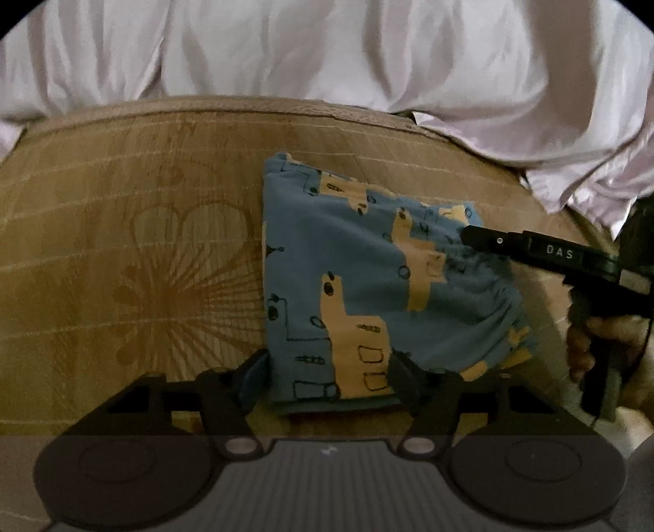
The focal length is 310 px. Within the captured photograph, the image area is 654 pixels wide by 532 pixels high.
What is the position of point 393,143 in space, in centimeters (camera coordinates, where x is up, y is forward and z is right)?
(19.1, 38.0, 7.5)

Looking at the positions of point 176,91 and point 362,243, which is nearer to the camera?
point 362,243

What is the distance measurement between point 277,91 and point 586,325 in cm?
46.0

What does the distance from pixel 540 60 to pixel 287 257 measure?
513 millimetres

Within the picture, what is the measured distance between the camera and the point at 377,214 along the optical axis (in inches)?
8.39

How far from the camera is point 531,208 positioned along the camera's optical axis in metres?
0.433

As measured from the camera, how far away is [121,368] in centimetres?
12.7

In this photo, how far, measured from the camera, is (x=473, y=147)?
1.483ft

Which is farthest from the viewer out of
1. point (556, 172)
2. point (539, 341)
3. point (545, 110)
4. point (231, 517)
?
point (556, 172)

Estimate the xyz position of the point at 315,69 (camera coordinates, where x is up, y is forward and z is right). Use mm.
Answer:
(307, 356, -34)

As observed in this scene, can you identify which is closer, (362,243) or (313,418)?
(313,418)

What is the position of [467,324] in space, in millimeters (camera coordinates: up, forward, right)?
(-28, 196, 89)

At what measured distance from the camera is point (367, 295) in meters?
0.180

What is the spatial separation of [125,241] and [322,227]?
0.457 ft

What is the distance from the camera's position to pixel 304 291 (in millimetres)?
170

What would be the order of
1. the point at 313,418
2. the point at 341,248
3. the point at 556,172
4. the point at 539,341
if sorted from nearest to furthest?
the point at 313,418
the point at 341,248
the point at 539,341
the point at 556,172

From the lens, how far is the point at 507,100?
379 millimetres

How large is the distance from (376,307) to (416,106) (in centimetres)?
41.0

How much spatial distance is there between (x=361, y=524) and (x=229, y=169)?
10.63 inches

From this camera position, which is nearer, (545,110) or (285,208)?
(285,208)

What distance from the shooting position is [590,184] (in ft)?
1.617

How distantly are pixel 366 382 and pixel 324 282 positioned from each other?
0.202ft

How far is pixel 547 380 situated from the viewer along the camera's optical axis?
0.211 meters
